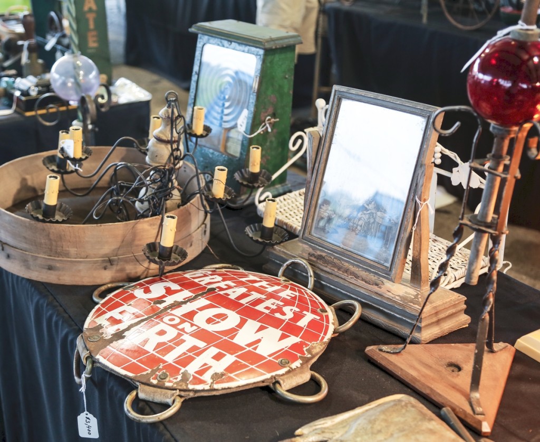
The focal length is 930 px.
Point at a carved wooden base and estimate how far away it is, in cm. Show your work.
Pixel: (375, 294)
Opposite edges: (268, 252), (463, 327)
Apparent size = √((463 − 268)² + (327 − 252)²) = 209 px
Actual size ≈ 36.3 cm
Distance from the camera = focal length × actual size / apparent size = 930 × 36.3 / 209 = 161.5 cm
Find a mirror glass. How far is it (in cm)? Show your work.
Pixel: (367, 179)
Opposite edges: (353, 252), (382, 106)
Apparent size = √((382 − 353)² + (252 − 106)²) = 149 px
Actual size ≈ 26.3 cm
Distance from the camera = focal length × actual size / apparent size = 930 × 26.3 / 149 = 164.2 cm
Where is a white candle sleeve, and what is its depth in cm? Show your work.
Pixel: (169, 231)
Opposite edges: (165, 246), (171, 215)
Apparent size = √((171 − 165)² + (246 − 215)²) = 32 px
Actual size ≈ 5.6 cm
Distance from the camera = focal length × actual size / apparent size = 930 × 5.6 / 32 = 162.8 cm
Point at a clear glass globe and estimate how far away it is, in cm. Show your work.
Pixel: (74, 76)
Opposite edges: (50, 76), (98, 77)
Apparent size = √((98 − 50)² + (77 − 76)²) = 48 px
Actual size ≈ 12.3 cm
Distance from the camera = focal length × actual size / apparent size = 930 × 12.3 / 48 = 238.3 cm
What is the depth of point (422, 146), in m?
1.550
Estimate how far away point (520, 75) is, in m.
1.287
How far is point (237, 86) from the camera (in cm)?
209.9
